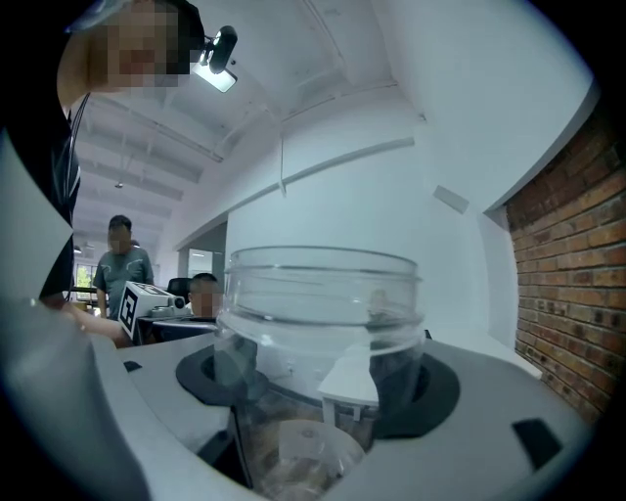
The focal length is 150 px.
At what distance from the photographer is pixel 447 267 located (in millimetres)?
727

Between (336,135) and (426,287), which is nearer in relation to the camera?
(426,287)

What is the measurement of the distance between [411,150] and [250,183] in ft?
5.71

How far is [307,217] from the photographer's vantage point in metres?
1.26

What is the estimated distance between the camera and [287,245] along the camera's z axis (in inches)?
52.34

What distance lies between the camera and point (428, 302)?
752 mm

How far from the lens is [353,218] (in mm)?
1071

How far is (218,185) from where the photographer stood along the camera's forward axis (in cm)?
219.1

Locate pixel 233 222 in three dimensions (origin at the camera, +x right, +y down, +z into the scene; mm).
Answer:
(-1086, -387, 1829)

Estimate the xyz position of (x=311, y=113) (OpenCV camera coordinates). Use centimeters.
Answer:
(-2.7, -164.3, 138.8)

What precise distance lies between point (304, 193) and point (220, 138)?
6.933 feet

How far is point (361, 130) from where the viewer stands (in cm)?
106.7

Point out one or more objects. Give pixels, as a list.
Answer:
- cup (318,314)

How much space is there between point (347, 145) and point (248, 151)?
5.217ft

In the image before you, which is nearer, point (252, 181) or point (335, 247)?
point (335, 247)

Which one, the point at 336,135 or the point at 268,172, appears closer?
the point at 336,135

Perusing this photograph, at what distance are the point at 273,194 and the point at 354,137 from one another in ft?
3.25

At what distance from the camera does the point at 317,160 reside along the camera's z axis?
1235 millimetres
